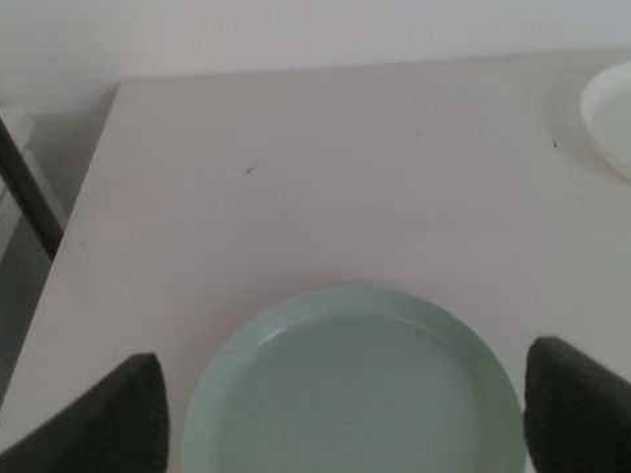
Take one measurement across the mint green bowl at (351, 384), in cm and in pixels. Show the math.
Actual span ≈ 17.8 cm
Edges: (201, 379), (508, 379)
Span in the image = 508 - 201 = 307 px
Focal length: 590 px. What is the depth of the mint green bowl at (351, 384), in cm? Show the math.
Depth = focal length * actual span / span in the image = 590 * 17.8 / 307 = 34.2 cm
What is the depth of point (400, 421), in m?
0.344
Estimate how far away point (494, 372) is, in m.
0.344
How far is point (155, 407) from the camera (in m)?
0.111
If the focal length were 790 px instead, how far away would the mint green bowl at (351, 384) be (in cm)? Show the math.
Depth = focal length * actual span / span in the image = 790 * 17.8 / 307 = 45.8 cm
